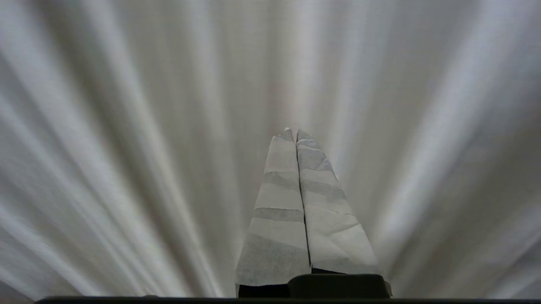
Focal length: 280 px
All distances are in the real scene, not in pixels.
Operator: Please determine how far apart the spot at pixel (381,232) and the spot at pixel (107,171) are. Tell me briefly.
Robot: Around 523mm.
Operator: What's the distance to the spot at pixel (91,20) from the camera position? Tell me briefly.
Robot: The spot at pixel (91,20) sits about 322mm away.
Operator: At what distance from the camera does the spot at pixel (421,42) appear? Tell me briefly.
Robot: Depth: 322mm.
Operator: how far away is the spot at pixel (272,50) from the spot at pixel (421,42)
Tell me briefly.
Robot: approx 178mm
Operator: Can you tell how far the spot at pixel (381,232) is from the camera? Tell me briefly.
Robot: Close to 557mm.
